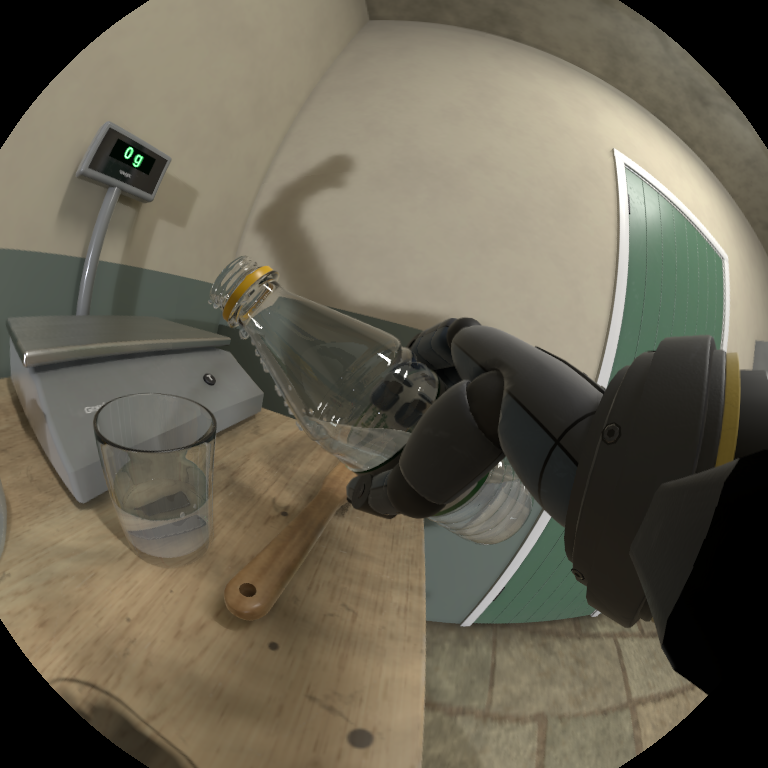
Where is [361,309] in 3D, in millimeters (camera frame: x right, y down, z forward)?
(-58, -192, 678)

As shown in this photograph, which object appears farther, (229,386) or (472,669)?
(472,669)

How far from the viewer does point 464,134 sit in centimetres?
55.6

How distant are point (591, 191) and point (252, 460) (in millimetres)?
1114

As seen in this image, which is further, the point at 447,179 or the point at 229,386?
the point at 447,179

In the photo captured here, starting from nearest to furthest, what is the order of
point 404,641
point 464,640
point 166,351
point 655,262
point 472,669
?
point 404,641 → point 166,351 → point 655,262 → point 472,669 → point 464,640

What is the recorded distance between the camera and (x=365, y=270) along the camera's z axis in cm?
66.1

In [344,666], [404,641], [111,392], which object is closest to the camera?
[344,666]

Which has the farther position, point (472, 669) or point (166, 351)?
point (472, 669)

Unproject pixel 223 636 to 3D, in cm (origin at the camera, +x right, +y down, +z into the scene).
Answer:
(-8.5, 13.4, 8.0)

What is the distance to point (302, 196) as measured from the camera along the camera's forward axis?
0.641 m

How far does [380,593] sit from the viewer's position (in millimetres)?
148

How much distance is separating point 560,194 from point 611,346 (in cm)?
48.6

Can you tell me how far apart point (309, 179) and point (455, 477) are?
882mm

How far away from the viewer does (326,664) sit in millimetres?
86

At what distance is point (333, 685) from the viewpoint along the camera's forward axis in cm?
7.3

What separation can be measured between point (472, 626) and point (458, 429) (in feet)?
4.434

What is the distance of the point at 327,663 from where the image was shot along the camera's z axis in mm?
87

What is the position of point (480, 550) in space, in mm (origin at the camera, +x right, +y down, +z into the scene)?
(325, 561, 756)

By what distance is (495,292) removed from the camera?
635mm

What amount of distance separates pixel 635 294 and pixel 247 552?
1.084m

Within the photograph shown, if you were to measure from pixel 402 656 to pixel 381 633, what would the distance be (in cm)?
2.1

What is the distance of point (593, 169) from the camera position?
513 millimetres
